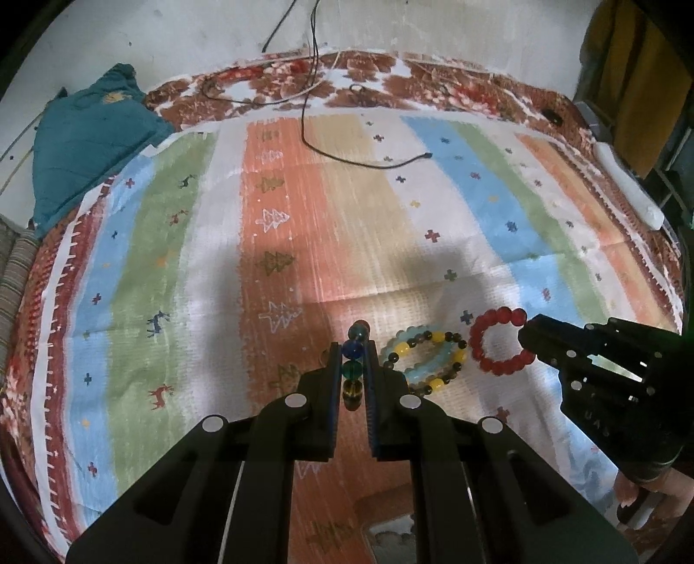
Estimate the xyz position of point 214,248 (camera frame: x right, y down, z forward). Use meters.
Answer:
(-0.162, -0.045, 0.283)

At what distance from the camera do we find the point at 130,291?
0.246 meters

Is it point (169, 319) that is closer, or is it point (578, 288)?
point (169, 319)

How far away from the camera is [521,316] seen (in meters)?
0.168

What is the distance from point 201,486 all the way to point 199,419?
0.664 feet

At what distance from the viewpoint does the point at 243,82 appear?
19.86 inches

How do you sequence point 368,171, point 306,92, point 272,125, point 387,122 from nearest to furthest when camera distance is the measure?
point 368,171 < point 272,125 < point 387,122 < point 306,92

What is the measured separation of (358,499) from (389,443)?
0.581 feet

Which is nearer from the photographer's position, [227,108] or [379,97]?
[227,108]

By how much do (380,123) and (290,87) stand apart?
0.265 meters

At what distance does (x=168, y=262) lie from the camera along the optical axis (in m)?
0.268

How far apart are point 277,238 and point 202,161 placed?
0.238 meters

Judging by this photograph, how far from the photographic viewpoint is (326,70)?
55.5 centimetres

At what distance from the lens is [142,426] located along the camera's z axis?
0.177 meters

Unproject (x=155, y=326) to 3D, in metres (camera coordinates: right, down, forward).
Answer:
(-0.212, 0.044, 0.229)

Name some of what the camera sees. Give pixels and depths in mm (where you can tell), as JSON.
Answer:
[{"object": "multicoloured bead bracelet", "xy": [352, 349]}, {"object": "striped cloth", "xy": [216, 260], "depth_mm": 275}, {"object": "teal cushion", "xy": [90, 143]}, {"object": "black cable", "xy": [359, 164]}, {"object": "red bracelet", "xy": [495, 342]}]

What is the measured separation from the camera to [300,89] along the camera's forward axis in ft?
1.662

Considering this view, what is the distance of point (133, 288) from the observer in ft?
0.813
